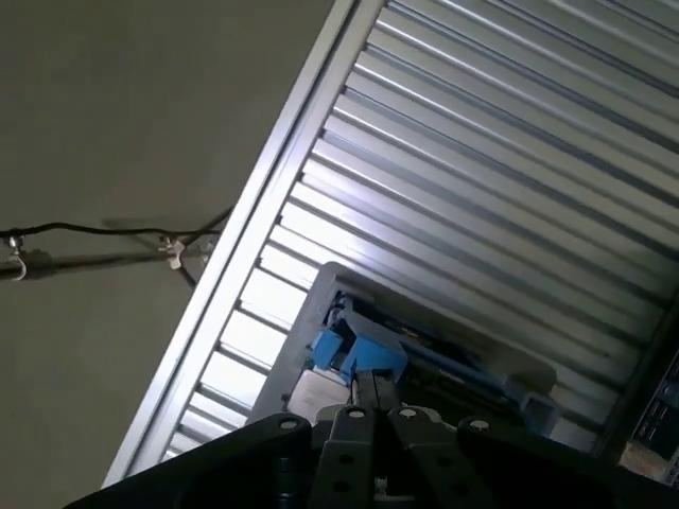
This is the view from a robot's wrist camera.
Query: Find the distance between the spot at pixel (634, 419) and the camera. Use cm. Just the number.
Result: 32.8
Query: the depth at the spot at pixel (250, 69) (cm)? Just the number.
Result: 111.2
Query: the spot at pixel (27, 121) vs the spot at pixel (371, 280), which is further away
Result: spot at pixel (27, 121)
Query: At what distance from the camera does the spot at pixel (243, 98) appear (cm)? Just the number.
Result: 111.4
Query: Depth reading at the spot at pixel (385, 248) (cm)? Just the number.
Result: 34.6
